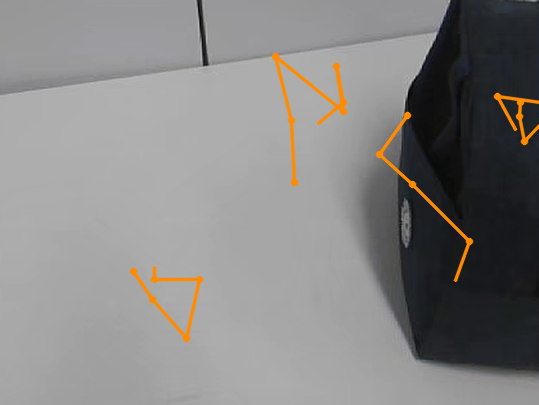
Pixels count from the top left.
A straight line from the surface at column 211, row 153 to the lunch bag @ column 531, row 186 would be 310 millimeters long.
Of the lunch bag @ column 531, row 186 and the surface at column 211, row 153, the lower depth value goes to the lunch bag @ column 531, row 186.
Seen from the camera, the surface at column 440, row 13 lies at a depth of 718 millimeters.
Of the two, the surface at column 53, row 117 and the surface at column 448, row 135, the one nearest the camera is the surface at column 448, row 135.
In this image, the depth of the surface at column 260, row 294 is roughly 457 millimeters.
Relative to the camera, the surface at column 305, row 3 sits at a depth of 672 millimeters.
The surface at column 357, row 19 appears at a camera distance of 699 millimeters.
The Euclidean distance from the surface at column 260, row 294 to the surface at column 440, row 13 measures 433 millimeters.
